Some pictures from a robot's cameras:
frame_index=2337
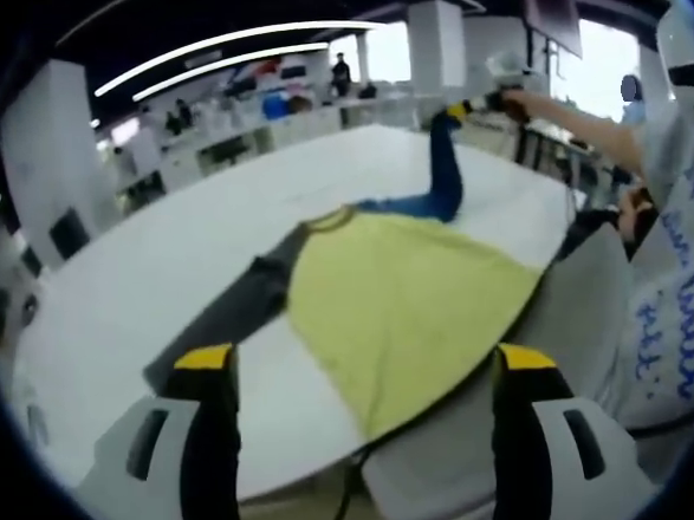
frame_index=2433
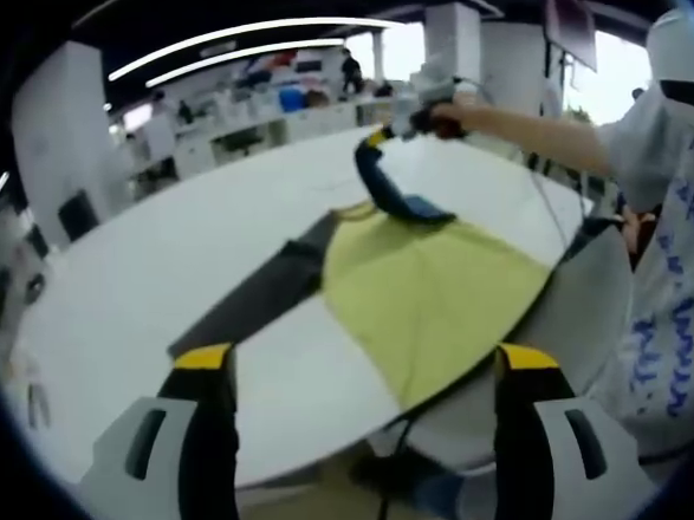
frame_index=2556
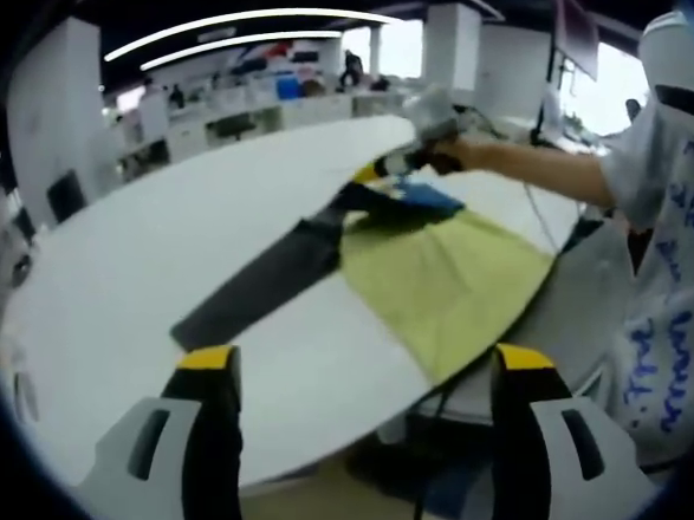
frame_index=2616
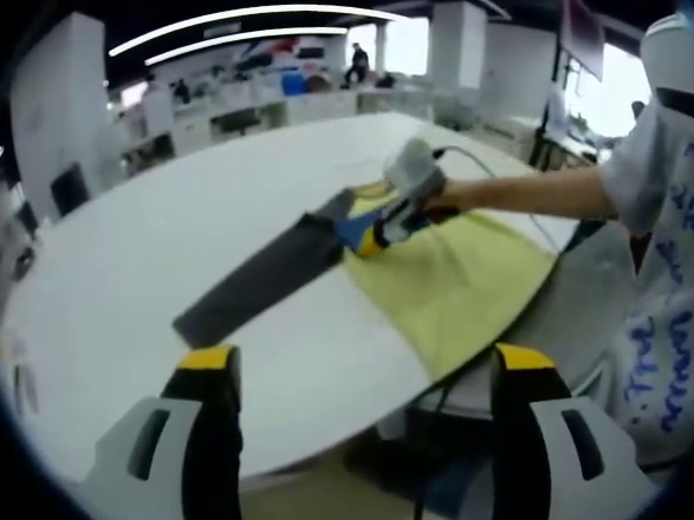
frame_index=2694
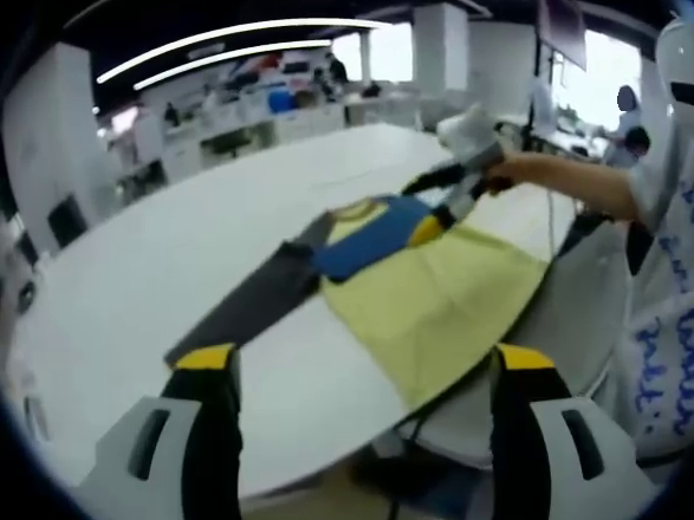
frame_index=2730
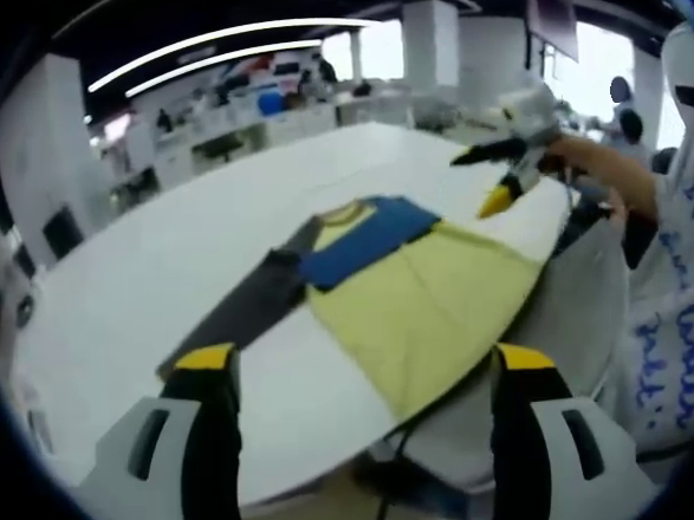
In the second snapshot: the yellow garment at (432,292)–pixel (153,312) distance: 535 mm
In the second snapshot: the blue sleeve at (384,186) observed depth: 437 mm
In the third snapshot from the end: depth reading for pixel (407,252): 422 mm
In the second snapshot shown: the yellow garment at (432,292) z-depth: 383 mm
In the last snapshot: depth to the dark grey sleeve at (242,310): 389 mm
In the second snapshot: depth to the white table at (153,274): 480 mm
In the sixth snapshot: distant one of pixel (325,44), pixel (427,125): pixel (325,44)
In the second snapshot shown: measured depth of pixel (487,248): 443 mm
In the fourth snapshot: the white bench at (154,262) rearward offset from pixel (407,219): 70 mm
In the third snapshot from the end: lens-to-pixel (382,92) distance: 2345 mm
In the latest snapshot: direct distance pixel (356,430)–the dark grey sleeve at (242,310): 259 mm
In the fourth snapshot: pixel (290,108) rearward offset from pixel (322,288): 1725 mm
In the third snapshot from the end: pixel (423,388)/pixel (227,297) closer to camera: pixel (423,388)
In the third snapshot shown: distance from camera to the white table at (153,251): 447 mm
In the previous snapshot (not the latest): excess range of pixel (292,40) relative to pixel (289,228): 3935 mm
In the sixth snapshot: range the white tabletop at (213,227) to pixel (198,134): 2165 mm
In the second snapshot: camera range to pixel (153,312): 392 mm
